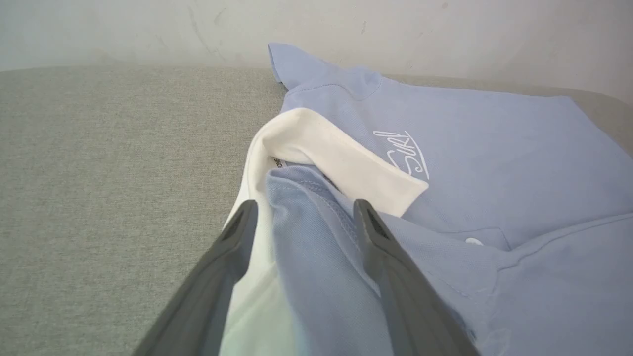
Out of the point at (x=90, y=195) and the point at (x=450, y=152), which one is the farther away?
Answer:
The point at (x=450, y=152)
How far off is the point at (x=447, y=243) from whoever took this picture, in centimetres?
Answer:
16.3 cm
Does the point at (x=132, y=100) fall at a range of less than 16 cm from the camera? Answer yes or no.
Answer:
No
I need to know which is nearer the camera, the point at (x=510, y=165) or the point at (x=480, y=244).
Answer:
The point at (x=480, y=244)
Say how far the point at (x=510, y=165) is from the point at (x=132, y=100). Answer in centimetres.
Answer:
38.3 cm
does the point at (x=261, y=279) exceed 6.1 cm in distance from the camera
Answer yes or no.
Answer:
Yes
